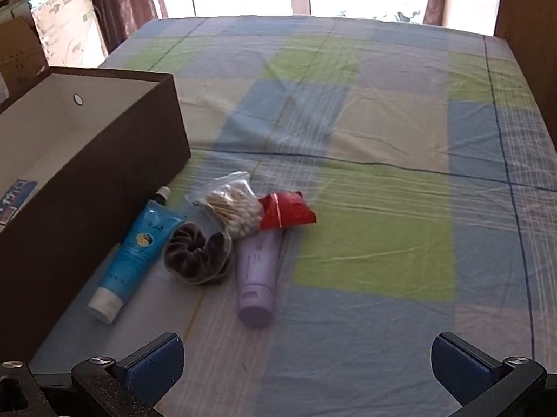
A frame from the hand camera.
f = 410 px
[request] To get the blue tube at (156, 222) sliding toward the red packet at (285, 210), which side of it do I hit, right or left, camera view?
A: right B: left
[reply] B
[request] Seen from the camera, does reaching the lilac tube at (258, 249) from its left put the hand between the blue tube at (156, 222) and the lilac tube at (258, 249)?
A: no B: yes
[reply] B
